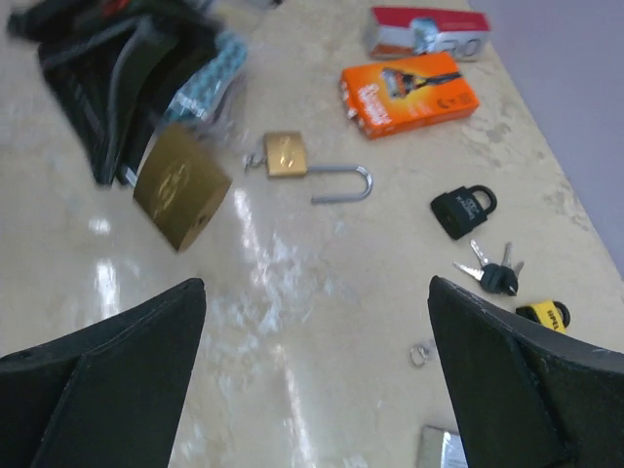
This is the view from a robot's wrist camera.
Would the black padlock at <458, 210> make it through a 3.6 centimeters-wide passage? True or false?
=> False
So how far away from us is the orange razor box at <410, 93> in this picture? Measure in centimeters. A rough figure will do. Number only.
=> 51
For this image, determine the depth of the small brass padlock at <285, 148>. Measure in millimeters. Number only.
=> 454
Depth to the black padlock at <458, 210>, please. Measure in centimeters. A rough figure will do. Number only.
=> 45
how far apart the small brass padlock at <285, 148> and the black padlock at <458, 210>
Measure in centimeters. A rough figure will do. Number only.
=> 22
